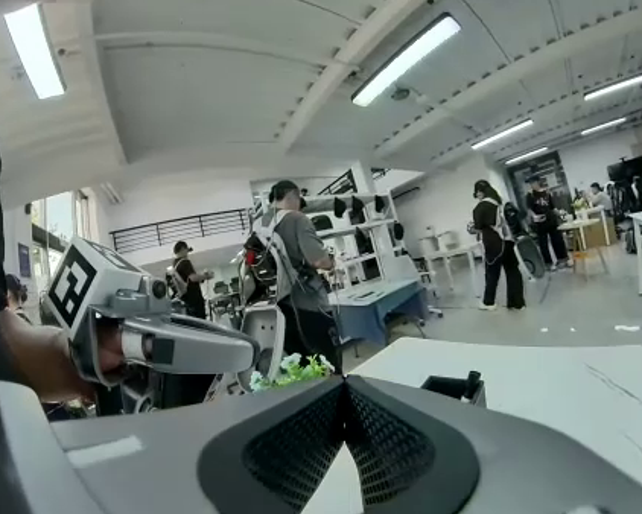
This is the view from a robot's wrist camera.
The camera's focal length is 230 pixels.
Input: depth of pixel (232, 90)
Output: 6.3 feet
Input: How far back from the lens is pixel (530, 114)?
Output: 9.9 feet
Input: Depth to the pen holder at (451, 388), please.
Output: 0.9 feet
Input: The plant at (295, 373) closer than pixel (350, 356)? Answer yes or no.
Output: Yes
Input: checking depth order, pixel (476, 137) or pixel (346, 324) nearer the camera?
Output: Pixel (346, 324)
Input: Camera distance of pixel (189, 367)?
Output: 0.5 feet
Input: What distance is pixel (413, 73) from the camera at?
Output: 7.0 feet
